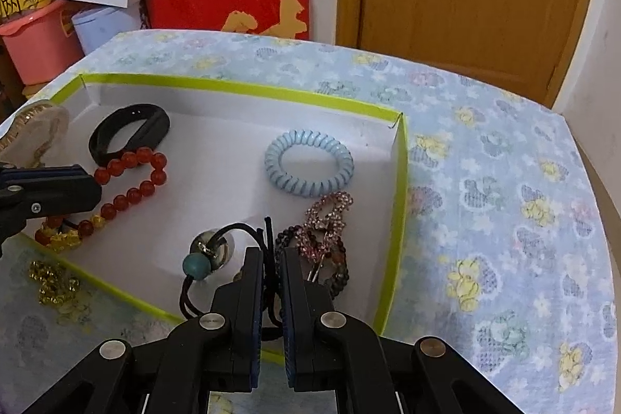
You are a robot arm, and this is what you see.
how far the pale blue flowered cloth at column 506, row 273 from the blue coil at column 297, row 186
(in cm) Answer in JSON.
Answer: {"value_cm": 13.4}
Give me the width of the blue coil, please. (in cm) Answer in JSON.
Answer: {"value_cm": 5.5}
What's the camera's distance to the blue coil (cm)? Answer in JSON.
Answer: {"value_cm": 18.2}
